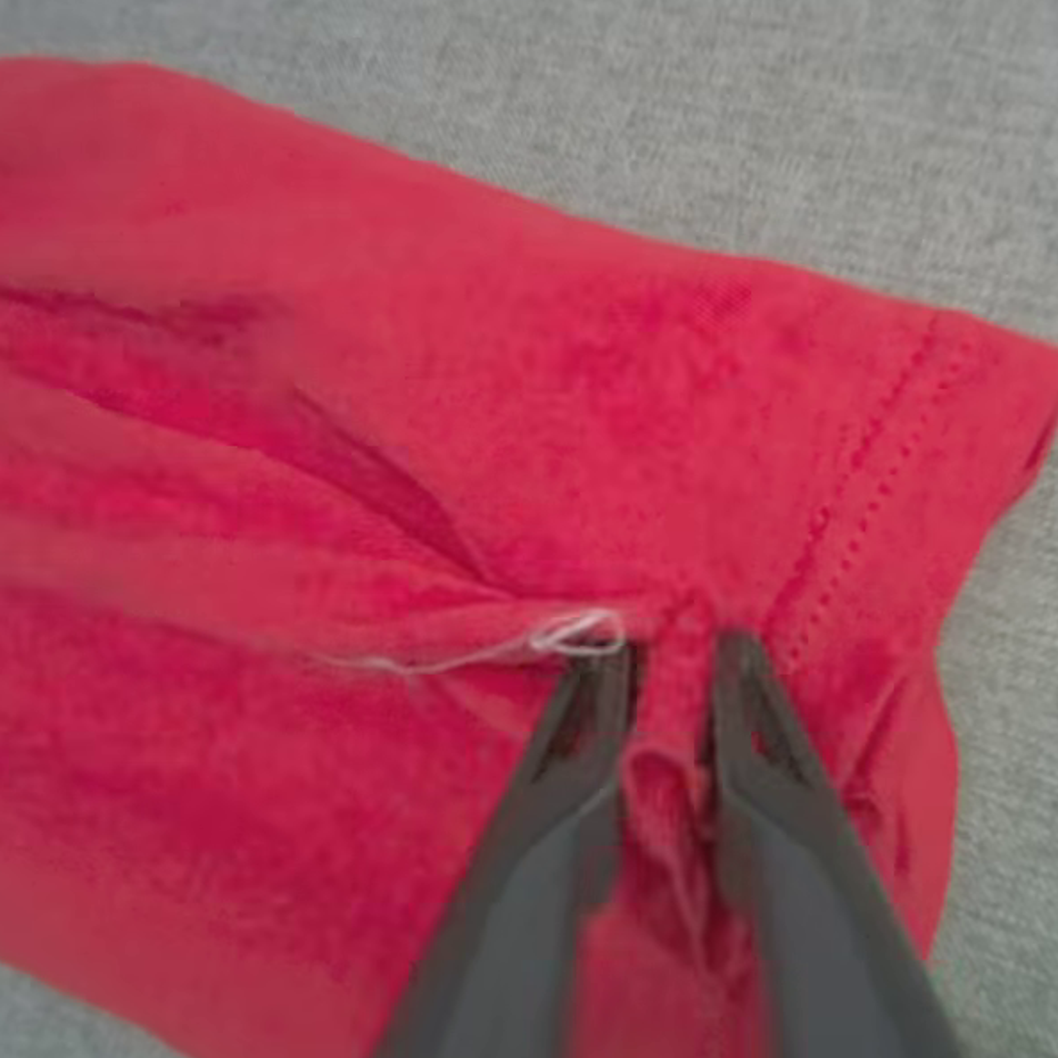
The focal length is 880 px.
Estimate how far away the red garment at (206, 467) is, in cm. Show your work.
Physical span ≈ 13.8 cm
Opposite edges: (49, 980), (312, 125)
Span in the image = √((312 - 49)² + (980 - 125)²) = 895 px
Distance from the camera = focal length × physical span / span in the image = 880 × 13.8 / 895 = 13.6 cm
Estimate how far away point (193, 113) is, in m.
0.14
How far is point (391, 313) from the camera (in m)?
0.12
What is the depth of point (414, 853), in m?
0.12
